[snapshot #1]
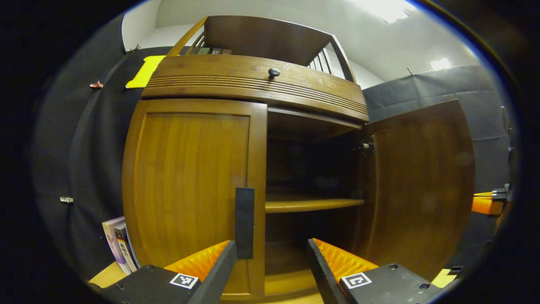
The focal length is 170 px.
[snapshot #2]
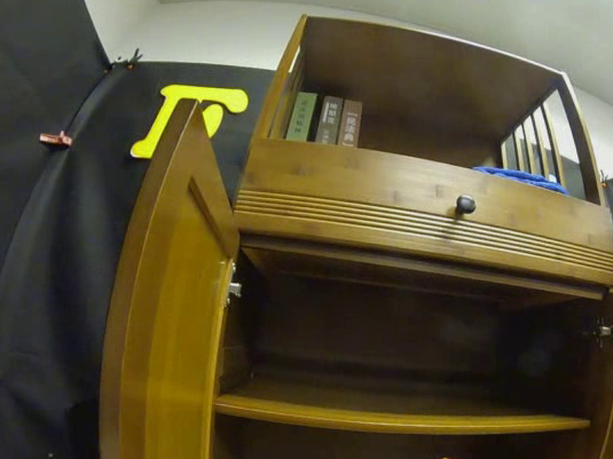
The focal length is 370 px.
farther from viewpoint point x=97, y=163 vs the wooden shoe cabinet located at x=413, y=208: Point x=97, y=163.
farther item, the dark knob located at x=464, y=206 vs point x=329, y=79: Point x=329, y=79.
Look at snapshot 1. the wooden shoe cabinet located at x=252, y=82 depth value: 31 centimetres.
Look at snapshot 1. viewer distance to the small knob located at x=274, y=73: 31 centimetres.
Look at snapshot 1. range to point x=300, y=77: 35 centimetres.
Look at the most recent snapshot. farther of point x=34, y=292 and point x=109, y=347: Point x=34, y=292.
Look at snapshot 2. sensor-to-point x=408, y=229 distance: 43 centimetres.
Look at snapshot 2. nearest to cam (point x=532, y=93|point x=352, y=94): Point x=532, y=93.
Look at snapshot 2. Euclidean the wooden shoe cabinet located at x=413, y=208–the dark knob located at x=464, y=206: 7 centimetres.
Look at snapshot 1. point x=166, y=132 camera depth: 25 centimetres.
